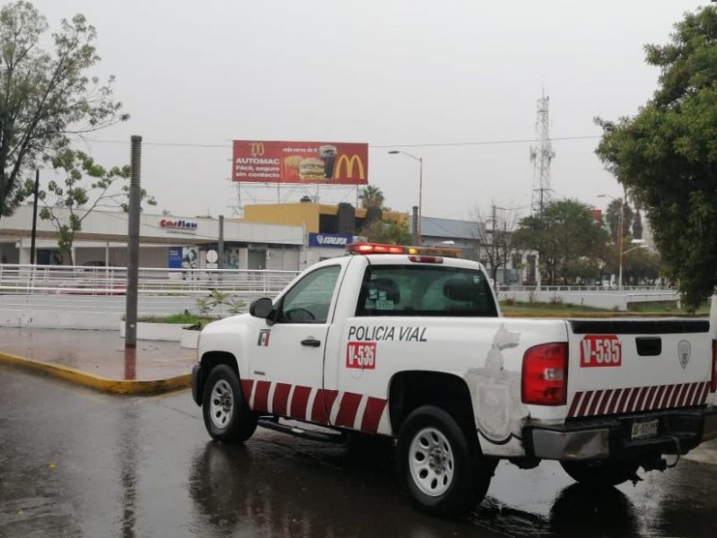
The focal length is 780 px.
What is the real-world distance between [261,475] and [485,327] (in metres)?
2.60

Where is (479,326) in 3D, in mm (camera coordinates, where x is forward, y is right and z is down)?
(5172, 799, 383)

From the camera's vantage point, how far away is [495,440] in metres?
5.02

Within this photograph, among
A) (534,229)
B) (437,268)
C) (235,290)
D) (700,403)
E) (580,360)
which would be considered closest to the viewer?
(580,360)

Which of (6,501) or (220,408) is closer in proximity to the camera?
(6,501)

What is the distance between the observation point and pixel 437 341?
212 inches

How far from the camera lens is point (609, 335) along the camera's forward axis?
16.4ft

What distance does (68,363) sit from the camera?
40.9 feet

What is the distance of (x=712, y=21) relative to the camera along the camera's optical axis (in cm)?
1252

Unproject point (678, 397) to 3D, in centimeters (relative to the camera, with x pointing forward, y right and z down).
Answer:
(559, 229, 92)

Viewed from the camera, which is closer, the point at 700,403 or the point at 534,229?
the point at 700,403

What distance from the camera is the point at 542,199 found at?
251 ft

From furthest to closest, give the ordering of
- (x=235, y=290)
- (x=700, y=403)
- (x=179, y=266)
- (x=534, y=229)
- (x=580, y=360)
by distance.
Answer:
(x=534, y=229), (x=179, y=266), (x=235, y=290), (x=700, y=403), (x=580, y=360)

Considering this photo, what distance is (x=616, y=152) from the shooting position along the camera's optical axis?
12203 mm

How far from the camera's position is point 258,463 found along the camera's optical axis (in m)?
7.03

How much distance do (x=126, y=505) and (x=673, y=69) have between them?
1077 cm

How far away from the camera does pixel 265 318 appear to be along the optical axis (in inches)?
280

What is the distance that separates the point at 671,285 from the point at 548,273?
52252mm

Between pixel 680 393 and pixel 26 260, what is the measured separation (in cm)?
5752

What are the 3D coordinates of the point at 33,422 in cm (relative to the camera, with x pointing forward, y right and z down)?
(863, -360, 170)

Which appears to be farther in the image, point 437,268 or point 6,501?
point 437,268

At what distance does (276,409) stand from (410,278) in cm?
168

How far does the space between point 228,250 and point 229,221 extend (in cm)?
215
